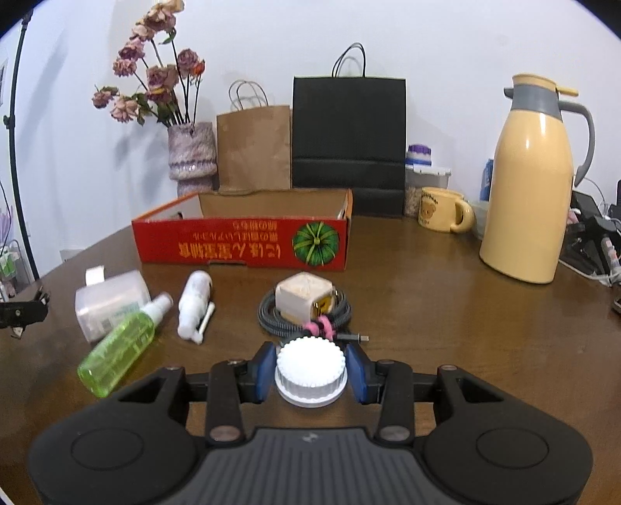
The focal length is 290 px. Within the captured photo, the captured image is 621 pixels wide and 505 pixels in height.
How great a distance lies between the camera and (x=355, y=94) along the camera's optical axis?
1.727ft

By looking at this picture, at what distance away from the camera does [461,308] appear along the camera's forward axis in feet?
0.95

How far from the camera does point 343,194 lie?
53.8 cm

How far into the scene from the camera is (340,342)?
0.775ft

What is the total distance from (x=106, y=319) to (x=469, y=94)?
2.852 ft

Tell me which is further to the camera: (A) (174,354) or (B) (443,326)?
(B) (443,326)

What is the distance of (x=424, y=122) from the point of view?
61.8 cm

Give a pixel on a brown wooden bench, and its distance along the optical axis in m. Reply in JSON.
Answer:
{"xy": [446, 310], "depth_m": 0.286}

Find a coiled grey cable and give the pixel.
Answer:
(271, 318)

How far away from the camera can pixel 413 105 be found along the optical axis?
1.976 feet

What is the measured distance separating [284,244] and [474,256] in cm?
30.9

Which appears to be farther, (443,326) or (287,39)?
(287,39)

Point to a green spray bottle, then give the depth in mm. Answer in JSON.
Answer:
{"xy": [120, 349], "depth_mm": 194}

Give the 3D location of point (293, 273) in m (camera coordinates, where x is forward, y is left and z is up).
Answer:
(0.369, 0.023, 0.010)

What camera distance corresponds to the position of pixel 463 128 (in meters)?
0.60

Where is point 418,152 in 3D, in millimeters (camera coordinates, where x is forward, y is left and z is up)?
(567, -239, 285)

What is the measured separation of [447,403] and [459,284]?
315 mm

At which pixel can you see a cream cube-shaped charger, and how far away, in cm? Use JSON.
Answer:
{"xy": [302, 297], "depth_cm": 25.0}

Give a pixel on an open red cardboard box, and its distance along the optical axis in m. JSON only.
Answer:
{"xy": [240, 244], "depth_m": 0.370}

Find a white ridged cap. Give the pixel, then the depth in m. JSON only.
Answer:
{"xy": [310, 369], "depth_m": 0.131}

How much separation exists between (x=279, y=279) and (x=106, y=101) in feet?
2.47

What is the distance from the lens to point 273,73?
0.61 meters

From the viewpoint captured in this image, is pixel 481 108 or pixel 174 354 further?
pixel 481 108
